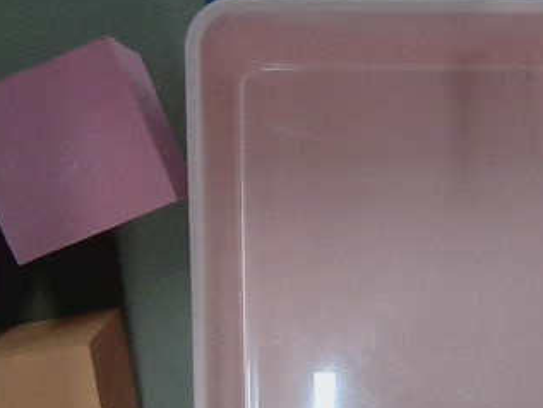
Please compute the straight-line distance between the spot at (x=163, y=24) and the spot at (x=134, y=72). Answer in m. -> 0.042 m
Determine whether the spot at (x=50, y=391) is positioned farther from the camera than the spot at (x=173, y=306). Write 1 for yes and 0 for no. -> 0
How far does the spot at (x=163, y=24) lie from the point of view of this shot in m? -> 0.331 m
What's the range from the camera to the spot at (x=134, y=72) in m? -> 0.297 m
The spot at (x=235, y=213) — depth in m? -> 0.325 m
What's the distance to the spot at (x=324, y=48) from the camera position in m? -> 0.297 m
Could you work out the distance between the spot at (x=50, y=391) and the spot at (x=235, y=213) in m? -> 0.099 m
